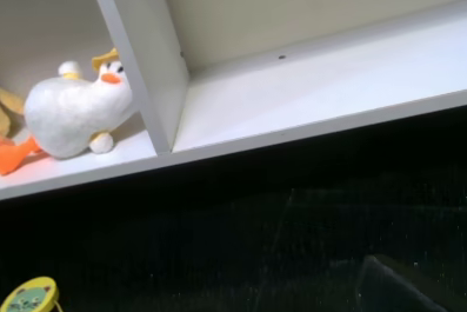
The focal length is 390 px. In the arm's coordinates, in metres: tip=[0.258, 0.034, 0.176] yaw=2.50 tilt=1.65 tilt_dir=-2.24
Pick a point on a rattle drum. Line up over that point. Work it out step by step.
Rattle drum: pixel (26, 306)
Going straight down, the gripper lands: below the picture
Gap right in the picture ≈ -0.203 m
Gap up in the picture ≈ 0.130 m
Picture right, in the arm's axes = (cos(yaw), sin(yaw)) = (cos(2.50), sin(2.50)) = (-0.801, 0.598)
Picture up, in the arm's axes = (-sin(yaw), cos(yaw)) = (-0.598, -0.801)
Move = gap right * picture right + gap up * picture up = -0.203 * (-0.801, 0.598) + 0.130 * (-0.598, -0.801) = (0.085, -0.226) m
New position = tip + move = (0.258, 0.034) + (0.085, -0.226) = (0.343, -0.192) m
Length of the move = sqrt(0.085^2 + (-0.226)^2) = 0.241 m
Lined up already (within 0.02 m)? 0.241 >= 0.02, so no
